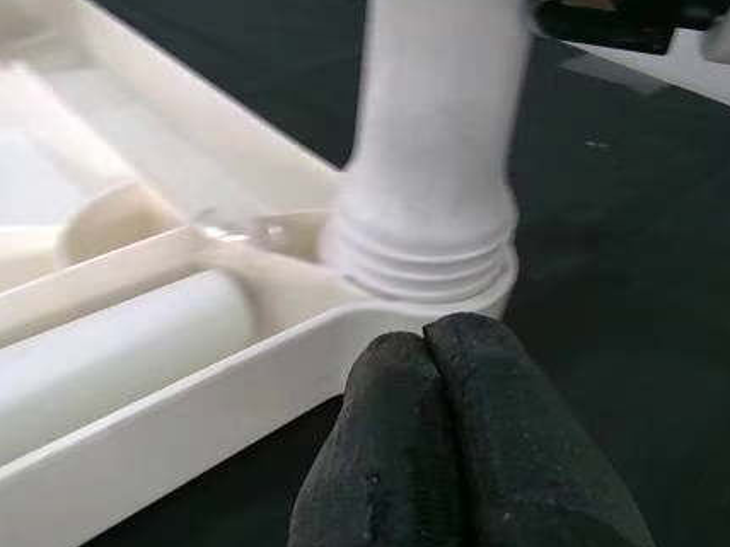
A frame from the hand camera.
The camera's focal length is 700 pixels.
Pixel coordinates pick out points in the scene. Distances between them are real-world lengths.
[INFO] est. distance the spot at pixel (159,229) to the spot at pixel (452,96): 4 inches.
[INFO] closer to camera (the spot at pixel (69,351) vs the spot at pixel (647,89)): The spot at pixel (69,351).
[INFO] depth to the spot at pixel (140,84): 14 inches.
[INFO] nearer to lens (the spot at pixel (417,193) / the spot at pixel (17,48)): The spot at pixel (417,193).
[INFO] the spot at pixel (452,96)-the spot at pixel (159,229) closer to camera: The spot at pixel (452,96).
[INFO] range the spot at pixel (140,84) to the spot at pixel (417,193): 9 inches.
